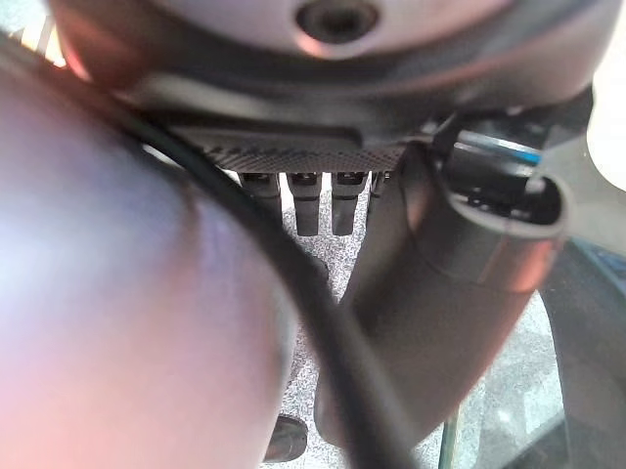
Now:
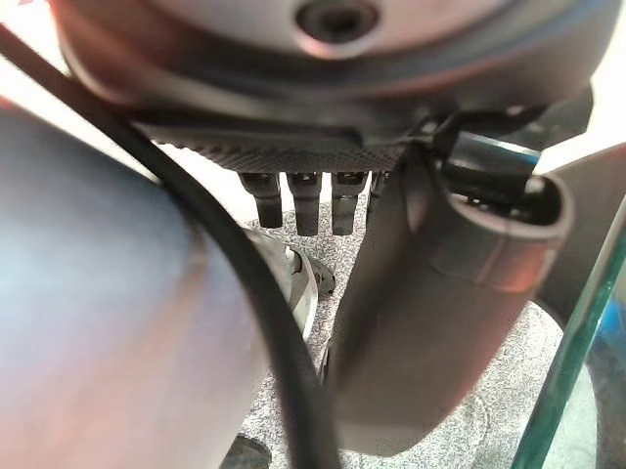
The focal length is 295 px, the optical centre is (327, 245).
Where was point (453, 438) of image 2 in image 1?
hidden
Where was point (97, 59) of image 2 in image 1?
on the gripper
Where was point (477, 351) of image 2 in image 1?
on the gripper
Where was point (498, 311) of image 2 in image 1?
on the gripper
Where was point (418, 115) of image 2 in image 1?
on the gripper
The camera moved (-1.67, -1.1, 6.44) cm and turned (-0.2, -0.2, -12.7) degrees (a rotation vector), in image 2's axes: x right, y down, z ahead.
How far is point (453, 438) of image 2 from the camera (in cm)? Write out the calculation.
Same point in image 1: hidden, so can't triangulate
Estimated depth ~ 53.6 cm
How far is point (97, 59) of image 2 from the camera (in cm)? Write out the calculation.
Same point in image 1: it moves with the camera, so can't triangulate
Estimated depth ~ 4.8 cm
